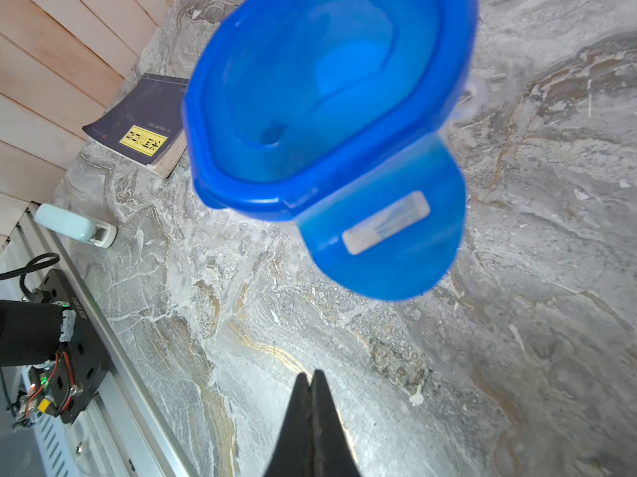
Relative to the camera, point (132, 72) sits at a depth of 19.1 in.
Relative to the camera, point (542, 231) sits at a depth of 6.5 in.
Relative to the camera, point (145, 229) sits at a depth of 12.8 in.
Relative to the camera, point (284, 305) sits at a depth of 8.6 in.
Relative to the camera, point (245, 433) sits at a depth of 7.9 in.
